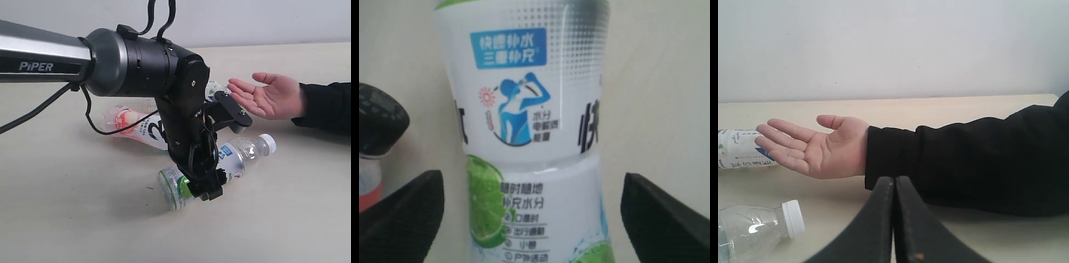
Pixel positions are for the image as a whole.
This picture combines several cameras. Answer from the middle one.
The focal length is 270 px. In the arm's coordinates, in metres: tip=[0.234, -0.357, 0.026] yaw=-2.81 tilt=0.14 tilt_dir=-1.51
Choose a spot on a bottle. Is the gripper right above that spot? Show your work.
Bottle: pixel (524, 137)
Going straight down, the gripper lands at: (537, 190)
Error right in the picture: about -0.006 m
Error up in the picture: about 0.033 m
Picture right, in the arm's axes = (cos(yaw), sin(yaw)) = (cos(-2.81), sin(-2.81)) = (-0.946, -0.326)
Picture up, in the arm's axes = (-sin(yaw), cos(yaw)) = (0.326, -0.946)
Move = error right * picture right + error up * picture up = -0.006 * (-0.946, -0.326) + 0.033 * (0.326, -0.946) = (0.016, -0.029) m
Target = tip + move = (0.234, -0.357) + (0.016, -0.029) = (0.250, -0.386) m
Length of the move = sqrt(0.016^2 + (-0.029)^2) = 0.033 m
Lined up (within 0.02 m)? 0.033 >= 0.02, so no
